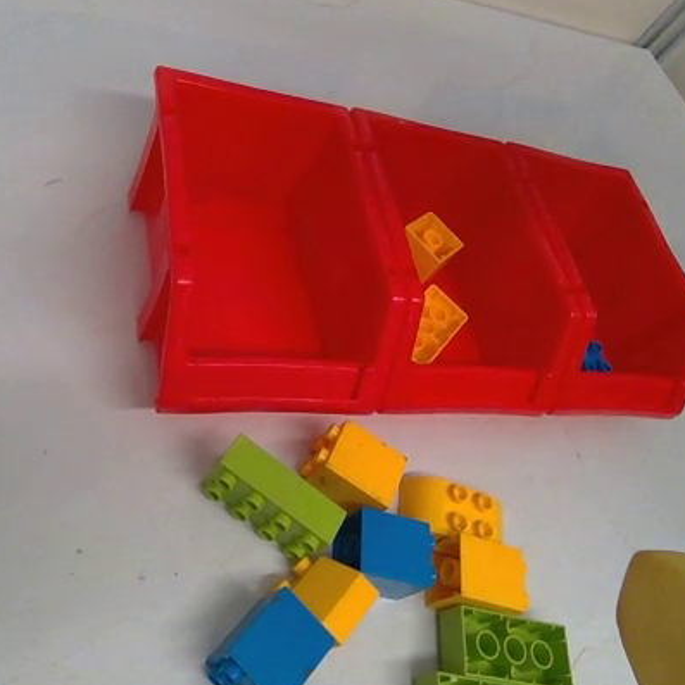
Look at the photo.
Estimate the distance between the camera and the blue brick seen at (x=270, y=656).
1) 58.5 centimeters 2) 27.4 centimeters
2)
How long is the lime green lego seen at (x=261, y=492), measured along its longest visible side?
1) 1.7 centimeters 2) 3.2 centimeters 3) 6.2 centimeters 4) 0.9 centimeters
3)
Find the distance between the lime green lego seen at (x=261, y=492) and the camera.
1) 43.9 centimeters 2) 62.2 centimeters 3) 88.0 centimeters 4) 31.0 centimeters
4)
